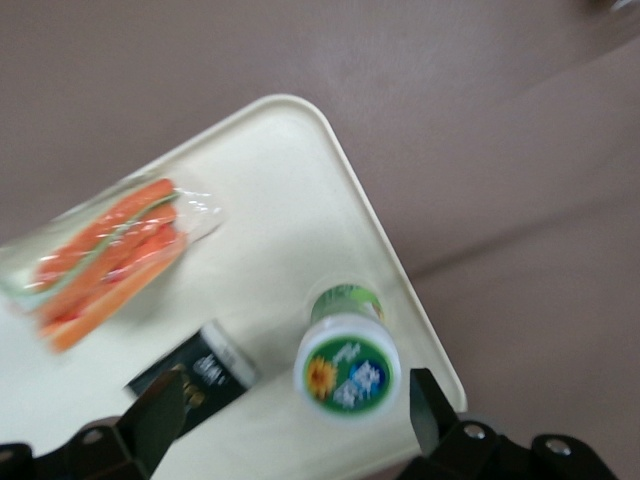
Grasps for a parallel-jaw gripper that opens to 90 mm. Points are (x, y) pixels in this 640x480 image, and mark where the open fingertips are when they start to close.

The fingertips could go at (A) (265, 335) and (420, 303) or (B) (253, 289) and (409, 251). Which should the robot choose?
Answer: A

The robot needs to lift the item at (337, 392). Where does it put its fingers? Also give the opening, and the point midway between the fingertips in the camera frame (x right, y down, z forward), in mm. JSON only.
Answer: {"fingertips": [[283, 347], [413, 351]], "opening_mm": 74, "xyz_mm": [13, 62, 220]}

